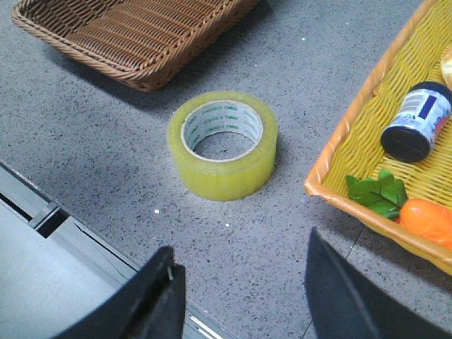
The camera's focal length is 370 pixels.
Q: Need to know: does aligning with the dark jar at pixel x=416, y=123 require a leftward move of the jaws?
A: no
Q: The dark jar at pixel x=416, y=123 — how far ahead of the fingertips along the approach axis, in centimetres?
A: Something like 24.0 cm.
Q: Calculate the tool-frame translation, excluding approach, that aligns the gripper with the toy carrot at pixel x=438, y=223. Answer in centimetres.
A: Shift 15.8 cm to the right and 7.2 cm down.
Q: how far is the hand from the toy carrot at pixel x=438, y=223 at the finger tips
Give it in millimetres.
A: Something like 238 mm.
